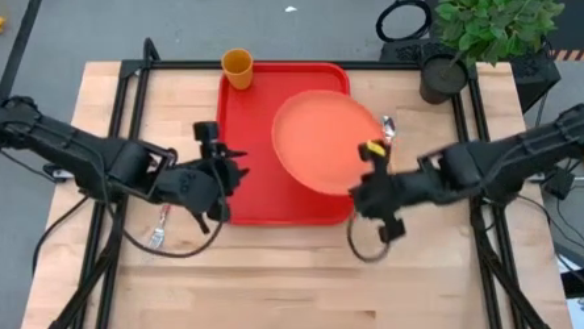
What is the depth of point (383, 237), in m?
0.730
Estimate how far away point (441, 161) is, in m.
0.639
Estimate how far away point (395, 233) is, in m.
0.737
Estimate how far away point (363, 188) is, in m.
0.689
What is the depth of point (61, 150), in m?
0.629
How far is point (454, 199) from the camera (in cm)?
61.5
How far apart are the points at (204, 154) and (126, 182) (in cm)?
17.4
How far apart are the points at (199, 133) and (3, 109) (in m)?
0.320
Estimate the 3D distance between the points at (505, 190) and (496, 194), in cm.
2.3
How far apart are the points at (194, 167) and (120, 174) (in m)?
0.121
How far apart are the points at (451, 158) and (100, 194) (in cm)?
71.4
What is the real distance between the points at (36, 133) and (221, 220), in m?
0.325
